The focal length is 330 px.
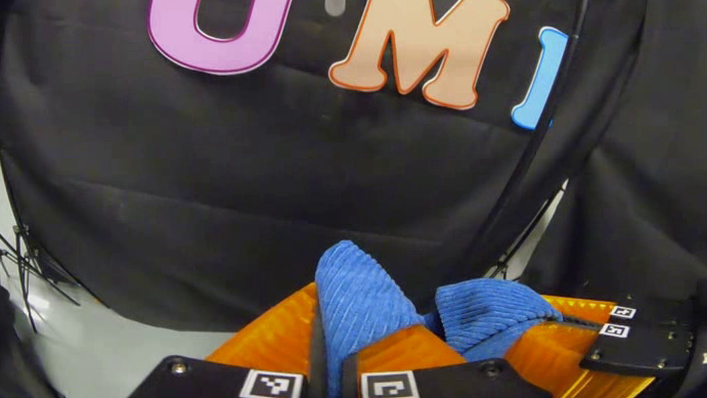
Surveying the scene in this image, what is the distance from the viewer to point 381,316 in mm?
114

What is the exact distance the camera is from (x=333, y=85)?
530 millimetres

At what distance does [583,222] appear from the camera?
2.683ft

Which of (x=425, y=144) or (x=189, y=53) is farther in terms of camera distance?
(x=425, y=144)

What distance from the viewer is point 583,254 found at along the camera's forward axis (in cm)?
84.3

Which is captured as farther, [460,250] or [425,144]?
[460,250]

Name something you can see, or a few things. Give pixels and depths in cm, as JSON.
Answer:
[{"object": "blue ribbed garment", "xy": [357, 297], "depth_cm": 12.2}]

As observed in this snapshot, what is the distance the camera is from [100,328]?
67.0 centimetres

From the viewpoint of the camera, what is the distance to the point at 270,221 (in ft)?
2.204

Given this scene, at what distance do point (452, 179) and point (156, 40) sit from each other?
691mm

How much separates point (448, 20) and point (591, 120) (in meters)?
0.556

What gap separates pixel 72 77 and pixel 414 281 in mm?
986

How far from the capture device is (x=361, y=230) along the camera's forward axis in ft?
2.460

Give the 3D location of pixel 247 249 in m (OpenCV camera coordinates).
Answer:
(-0.234, 0.134, 0.700)

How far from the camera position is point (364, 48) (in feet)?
1.615

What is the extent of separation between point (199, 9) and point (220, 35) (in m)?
0.066

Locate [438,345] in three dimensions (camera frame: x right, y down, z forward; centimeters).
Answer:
(2.9, 5.9, 10.1)

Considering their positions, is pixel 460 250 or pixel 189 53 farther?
pixel 460 250
